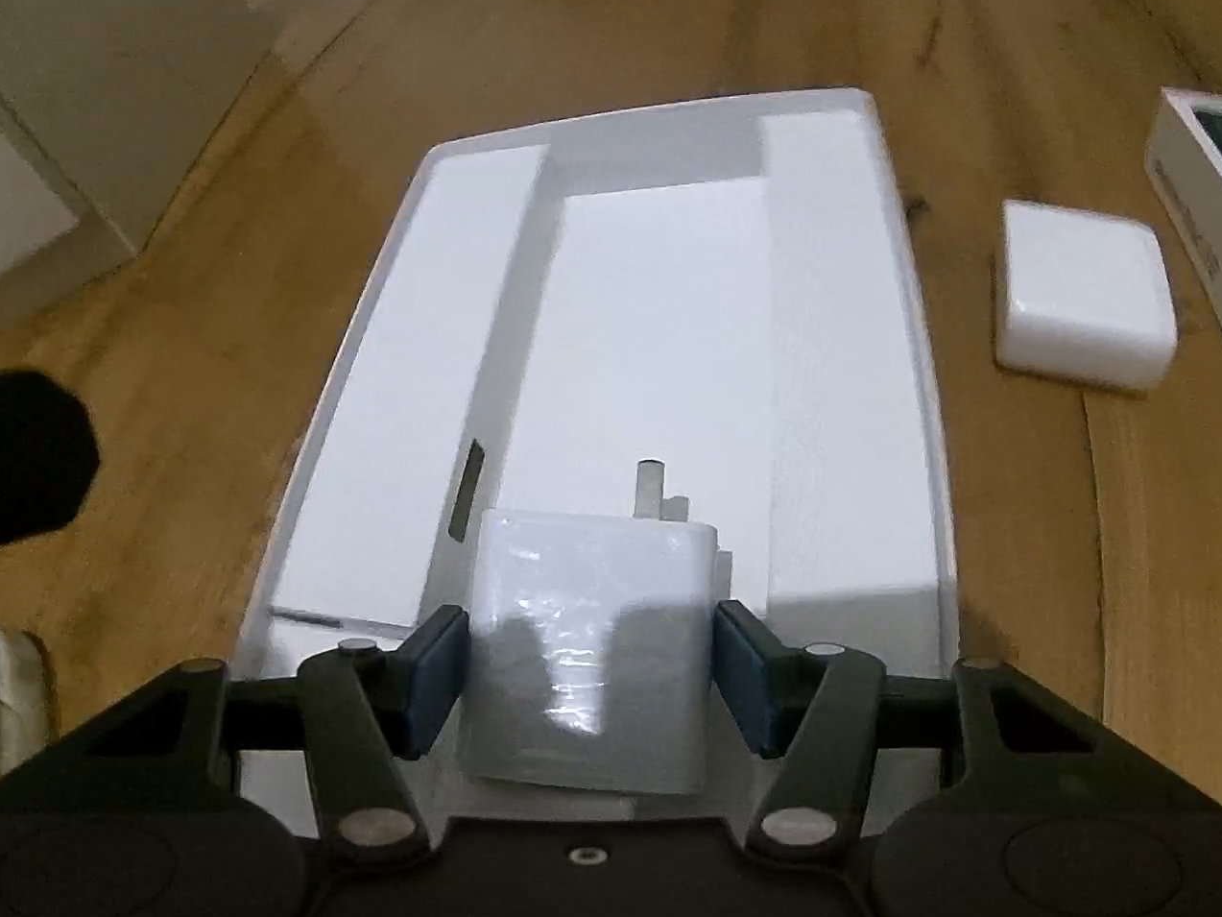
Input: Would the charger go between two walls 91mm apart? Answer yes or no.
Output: yes
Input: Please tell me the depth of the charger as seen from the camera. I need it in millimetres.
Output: about 127mm
